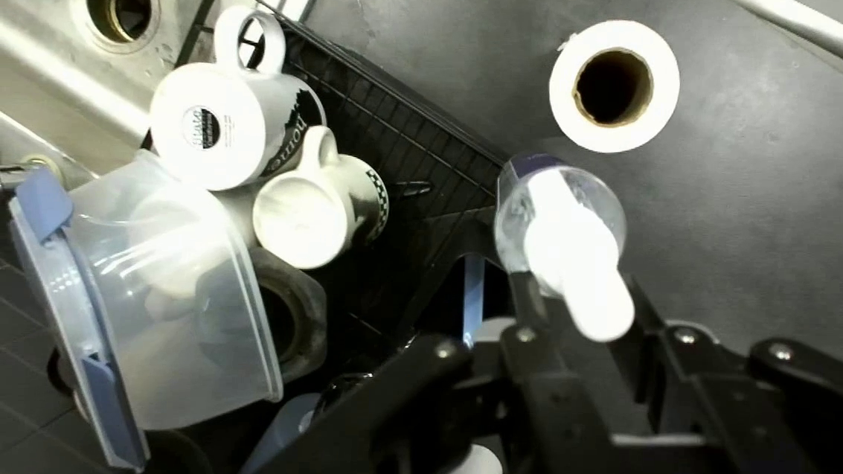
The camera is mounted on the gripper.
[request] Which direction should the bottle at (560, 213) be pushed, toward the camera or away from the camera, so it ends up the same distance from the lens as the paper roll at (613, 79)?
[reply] away from the camera
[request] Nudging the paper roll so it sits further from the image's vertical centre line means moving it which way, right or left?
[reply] right
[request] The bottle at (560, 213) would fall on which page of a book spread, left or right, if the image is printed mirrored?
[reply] left
